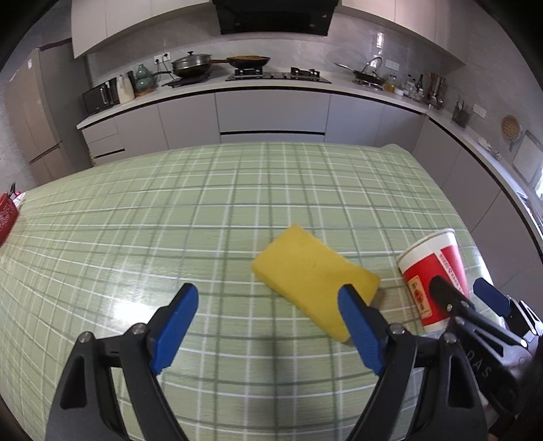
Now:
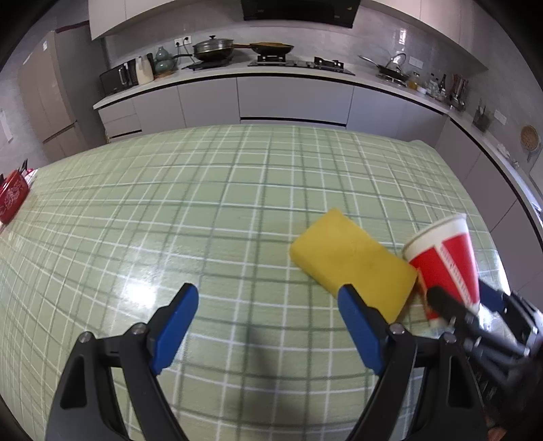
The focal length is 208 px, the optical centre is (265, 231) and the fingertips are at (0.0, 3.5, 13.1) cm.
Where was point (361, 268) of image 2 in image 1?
[319, 280]
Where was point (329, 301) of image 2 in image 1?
[292, 312]
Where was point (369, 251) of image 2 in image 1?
[329, 263]
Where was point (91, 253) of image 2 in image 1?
[79, 276]
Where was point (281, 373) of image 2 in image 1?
[249, 379]
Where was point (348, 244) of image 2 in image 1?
[308, 257]
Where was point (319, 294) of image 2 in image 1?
[282, 306]
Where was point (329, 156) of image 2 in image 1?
[295, 171]
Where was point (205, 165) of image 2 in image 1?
[178, 188]
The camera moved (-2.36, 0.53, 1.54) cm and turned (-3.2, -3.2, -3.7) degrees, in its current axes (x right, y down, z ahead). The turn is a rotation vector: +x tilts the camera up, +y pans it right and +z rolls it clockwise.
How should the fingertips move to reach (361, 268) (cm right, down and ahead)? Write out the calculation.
Same point in image 1: (319, 280)
Lens distortion: too large to triangulate
Depth ≈ 14.9 cm
Right of the camera ≈ 7.5 cm
Down from the camera ≈ 2.9 cm
Offset = (right, down, depth) - fingertips = (7.5, 2.9, 14.9) - (0.0, 3.5, 13.1) = (7.5, -0.6, 1.8) cm
Would the fingertips close on that exact spot? no
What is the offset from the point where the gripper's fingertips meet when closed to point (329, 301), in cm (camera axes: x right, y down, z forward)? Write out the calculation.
Same point in image 1: (292, 312)
Lens distortion: too large to triangulate
Depth ≈ 15.9 cm
Right of the camera ≈ 5.3 cm
Down from the camera ≈ 5.8 cm
Offset = (right, down, depth) - fingertips = (5.3, 5.8, 15.9) - (0.0, 3.5, 13.1) = (5.3, 2.3, 2.8) cm
Would the fingertips close on that exact spot? no
